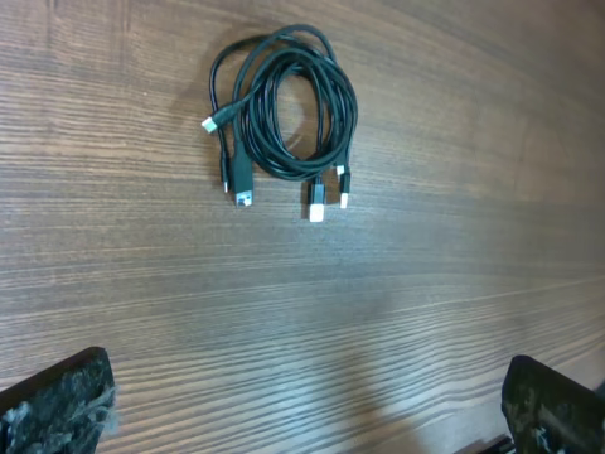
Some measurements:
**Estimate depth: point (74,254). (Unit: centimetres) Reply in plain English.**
Relative to the camera, point (74,254) sits at a depth of 24.3 cm.

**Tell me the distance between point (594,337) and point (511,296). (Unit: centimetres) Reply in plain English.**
The straight-line distance between point (594,337) and point (511,296) is 31.2 cm.

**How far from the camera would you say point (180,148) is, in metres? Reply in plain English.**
The distance from the camera to point (180,148) is 0.266 m.

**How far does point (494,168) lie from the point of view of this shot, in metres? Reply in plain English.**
Point (494,168) appears at a camera distance of 0.457 m.

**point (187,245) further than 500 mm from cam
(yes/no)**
no

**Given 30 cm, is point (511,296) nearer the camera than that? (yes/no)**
no

